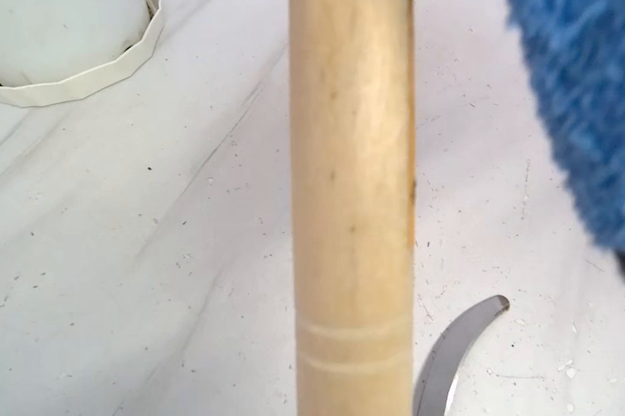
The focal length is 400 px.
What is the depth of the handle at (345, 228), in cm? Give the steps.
Actual size ≈ 2.2 cm
Edge pixels: (292, 229), (414, 228)
Apparent size = √((414 - 292)² + (229 - 228)²) = 122 px
Distance from the camera = focal length · actual size / apparent size = 400 · 2.2 / 122 = 7.2 cm
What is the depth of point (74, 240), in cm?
24.1
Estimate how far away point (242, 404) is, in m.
0.205
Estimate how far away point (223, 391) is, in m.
0.208
